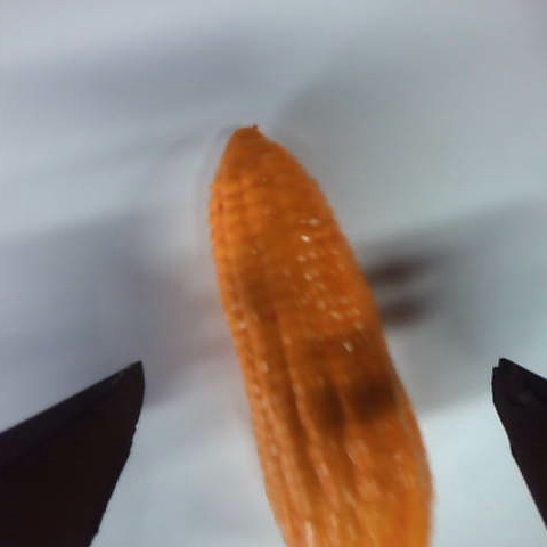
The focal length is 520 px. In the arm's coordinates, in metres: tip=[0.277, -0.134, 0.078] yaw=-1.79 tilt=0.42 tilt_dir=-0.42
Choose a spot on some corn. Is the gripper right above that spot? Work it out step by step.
Corn: at (301, 342)
Where the gripper would land: (320, 378)
Gap right in the image ≈ -0.005 m
Gap up in the image ≈ 0.009 m
Image right, in the arm's axes = (cos(yaw), sin(yaw)) = (cos(-1.79), sin(-1.79)) = (-0.217, -0.976)
Image up, in the arm's axes = (-sin(yaw), cos(yaw)) = (0.976, -0.217)
Move = gap right × image right + gap up × image up = -0.005 × (-0.217, -0.976) + 0.009 × (0.976, -0.217) = (0.010, 0.003) m
Goal = tip + move = (0.277, -0.134) + (0.010, 0.003) = (0.287, -0.131) m
Length of the move = √(0.010² + 0.003²) = 0.010 m
Lined up (within 0.02 m)? 0.010 < 0.02, so yes
